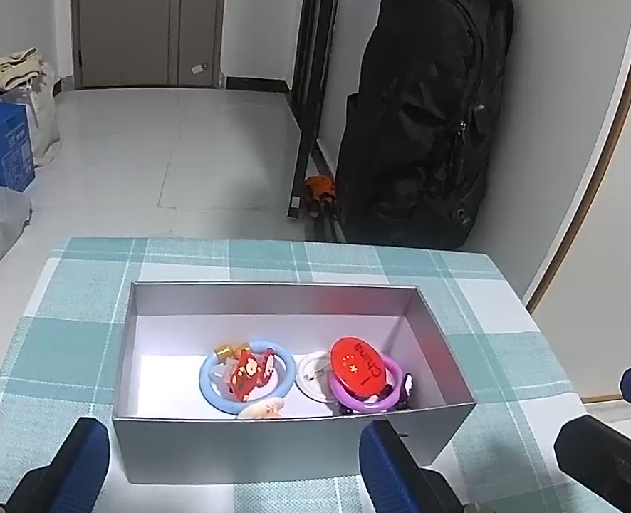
Query: Based on this photo, what's the distance between the red figure charm seen at x=246, y=374 and the point at x=67, y=201 in cm?
Result: 118.7 cm
Query: Is the red figure charm seen at x=246, y=374 further back in the scene than the point at x=226, y=246? (Y/N)
Result: N
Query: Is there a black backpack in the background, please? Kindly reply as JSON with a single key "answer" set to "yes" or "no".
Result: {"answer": "yes"}
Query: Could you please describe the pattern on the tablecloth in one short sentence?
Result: The tablecloth has a plaid pattern in teal and white.
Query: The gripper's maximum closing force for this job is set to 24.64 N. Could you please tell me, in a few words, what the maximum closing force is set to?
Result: 24.64 N
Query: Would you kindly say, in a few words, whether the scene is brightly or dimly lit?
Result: Fairly brightly lit
Query: Depth of the point at x=398, y=233 from the viewer in cm?
Result: 61.0 cm
